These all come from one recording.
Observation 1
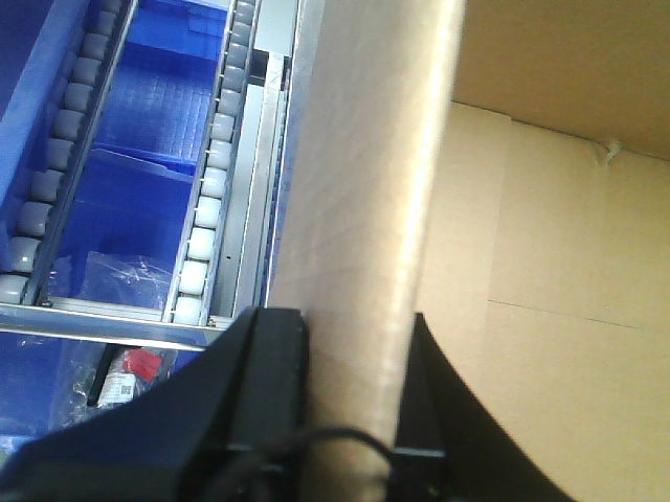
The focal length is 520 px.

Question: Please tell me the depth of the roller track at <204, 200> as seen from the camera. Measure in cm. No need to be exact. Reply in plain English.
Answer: It's 54 centimetres away.

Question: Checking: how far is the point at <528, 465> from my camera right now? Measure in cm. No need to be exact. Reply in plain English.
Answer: It's about 7 centimetres away.

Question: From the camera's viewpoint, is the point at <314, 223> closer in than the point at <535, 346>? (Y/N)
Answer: Y.

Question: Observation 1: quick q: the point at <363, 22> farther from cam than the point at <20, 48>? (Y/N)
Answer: N.

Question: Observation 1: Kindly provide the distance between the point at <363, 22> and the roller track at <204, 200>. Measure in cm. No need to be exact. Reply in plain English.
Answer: roughly 45 centimetres

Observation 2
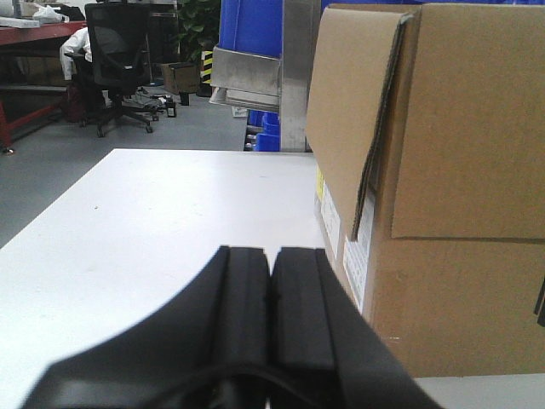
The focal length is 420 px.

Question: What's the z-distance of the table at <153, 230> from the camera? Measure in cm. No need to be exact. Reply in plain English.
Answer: Approximately 50 centimetres.

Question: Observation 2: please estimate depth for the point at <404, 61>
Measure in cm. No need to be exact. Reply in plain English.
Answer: Around 22 centimetres.

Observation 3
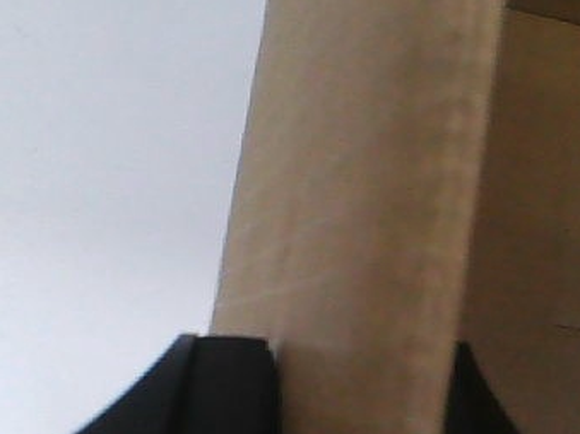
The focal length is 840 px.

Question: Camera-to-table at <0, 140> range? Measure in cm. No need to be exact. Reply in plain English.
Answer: 51 centimetres or so.

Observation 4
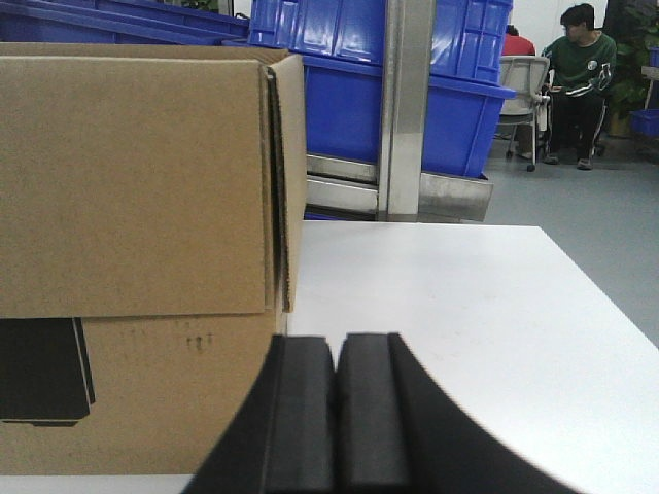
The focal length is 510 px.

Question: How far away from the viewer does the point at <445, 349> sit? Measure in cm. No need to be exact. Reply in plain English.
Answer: 48 centimetres or so.

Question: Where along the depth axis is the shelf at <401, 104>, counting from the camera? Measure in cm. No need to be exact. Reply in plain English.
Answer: 75 centimetres.

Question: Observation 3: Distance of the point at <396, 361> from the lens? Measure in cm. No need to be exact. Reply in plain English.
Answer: I'd say 8 centimetres.

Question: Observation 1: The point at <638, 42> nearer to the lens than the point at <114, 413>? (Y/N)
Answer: N.

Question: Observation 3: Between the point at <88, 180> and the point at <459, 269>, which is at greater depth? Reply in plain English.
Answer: The more distant is the point at <88, 180>.

